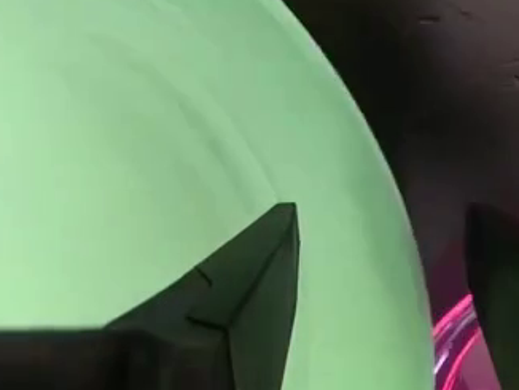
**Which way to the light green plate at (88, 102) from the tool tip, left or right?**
Left.

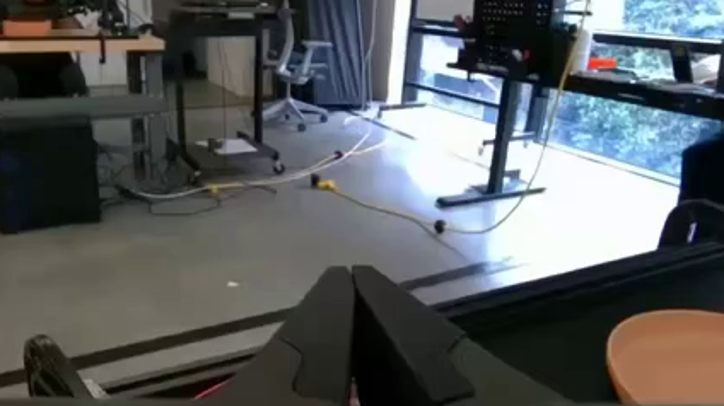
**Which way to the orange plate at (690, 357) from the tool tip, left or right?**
Right.

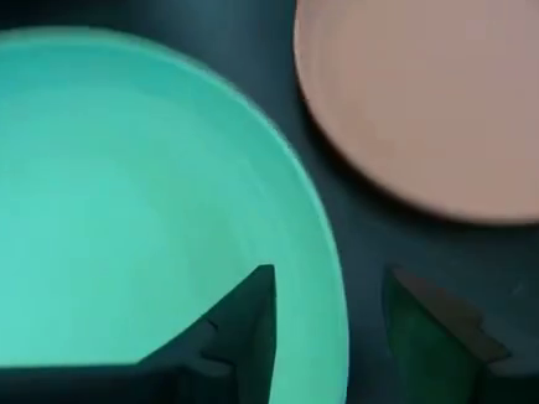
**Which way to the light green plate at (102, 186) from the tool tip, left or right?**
Left.

